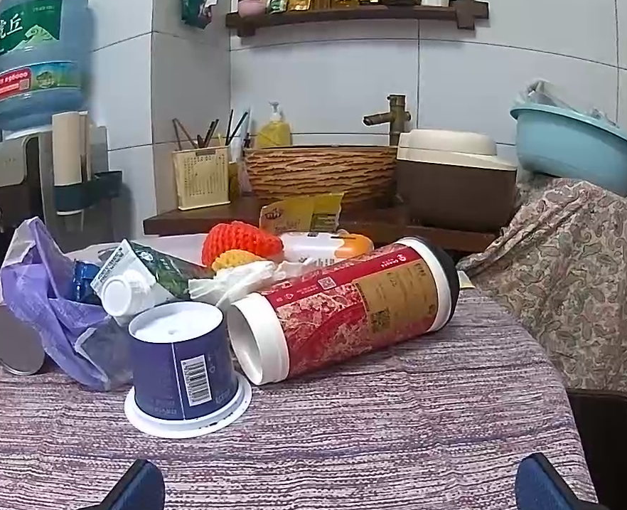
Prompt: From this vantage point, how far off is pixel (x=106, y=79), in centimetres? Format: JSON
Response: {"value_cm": 102.0}

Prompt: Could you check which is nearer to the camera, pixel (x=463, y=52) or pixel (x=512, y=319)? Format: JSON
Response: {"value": "pixel (x=512, y=319)"}

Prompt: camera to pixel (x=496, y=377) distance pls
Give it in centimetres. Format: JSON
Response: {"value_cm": 31.0}

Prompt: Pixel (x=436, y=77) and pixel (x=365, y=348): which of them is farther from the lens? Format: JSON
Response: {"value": "pixel (x=436, y=77)"}

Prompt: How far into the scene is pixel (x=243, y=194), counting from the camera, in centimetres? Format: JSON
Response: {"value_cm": 126.6}

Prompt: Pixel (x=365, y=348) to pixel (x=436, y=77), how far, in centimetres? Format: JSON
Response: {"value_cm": 107.1}

